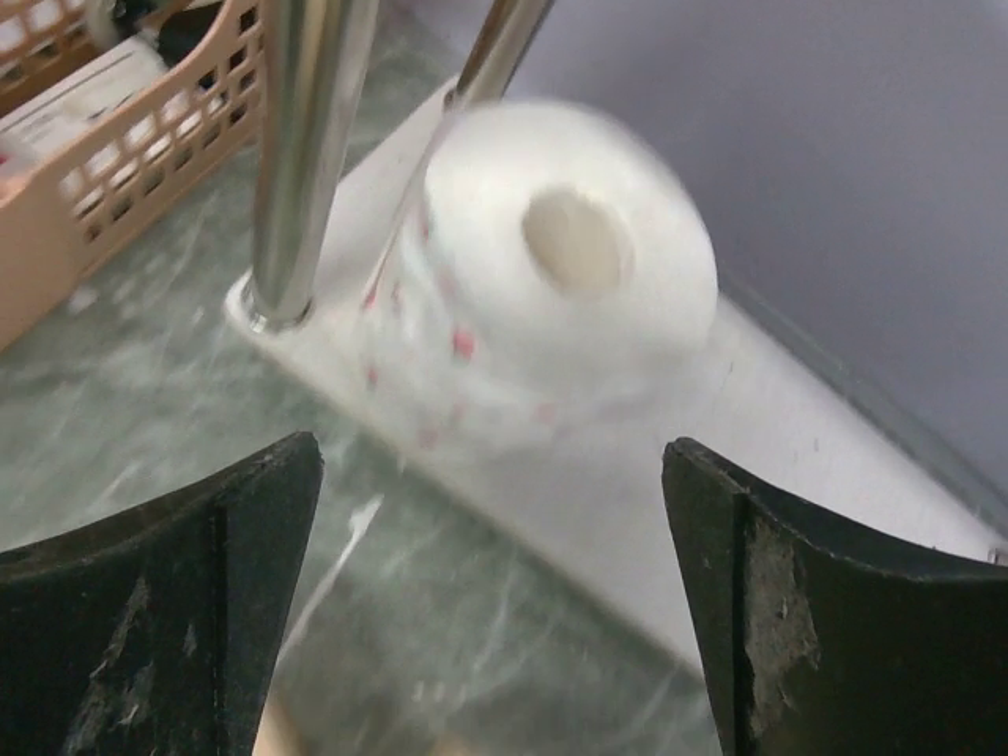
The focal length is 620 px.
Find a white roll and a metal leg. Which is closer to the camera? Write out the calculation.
White roll: pixel (547, 276), depth ≈ 19.5 cm
Metal leg: pixel (320, 40), depth ≈ 14.0 cm
Comparison: 14.0 < 19.5
Answer: metal leg
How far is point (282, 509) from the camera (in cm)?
12.2
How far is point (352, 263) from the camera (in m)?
0.29
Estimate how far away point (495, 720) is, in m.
0.32
